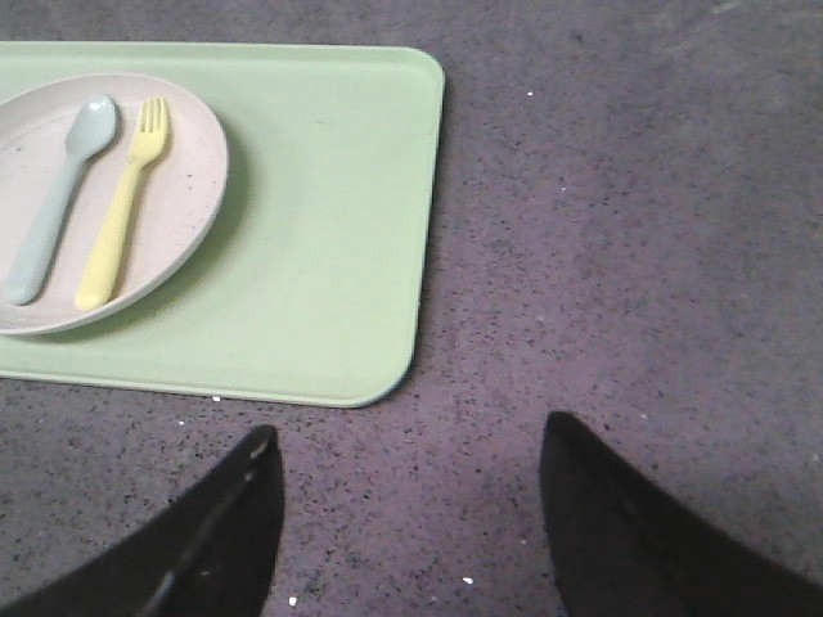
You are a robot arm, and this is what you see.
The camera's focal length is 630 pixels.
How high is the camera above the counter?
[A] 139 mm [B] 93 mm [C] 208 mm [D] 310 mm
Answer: [D] 310 mm
